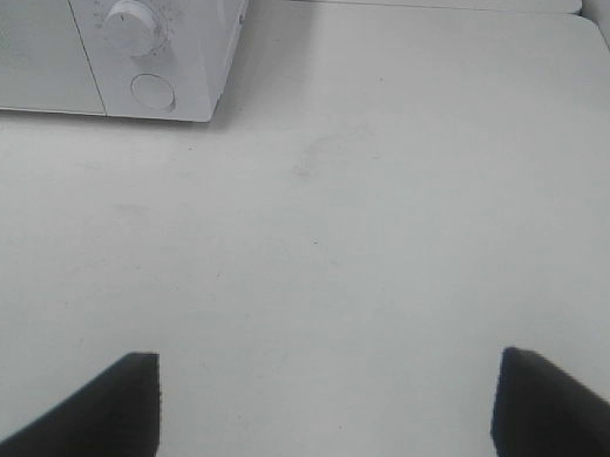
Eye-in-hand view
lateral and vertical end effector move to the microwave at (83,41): Left by 18 cm / up by 5 cm
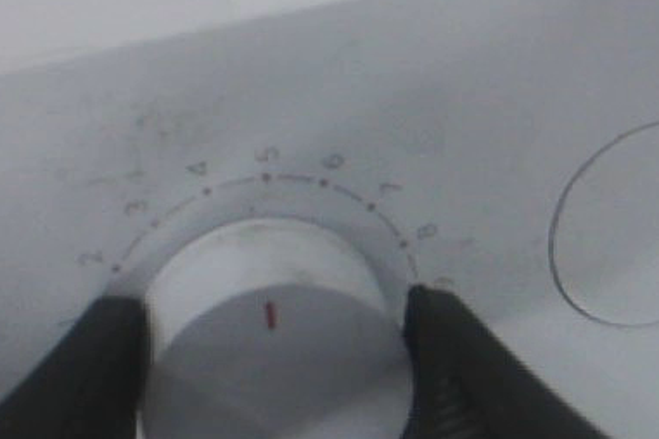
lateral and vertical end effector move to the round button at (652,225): Right by 6 cm / up by 1 cm
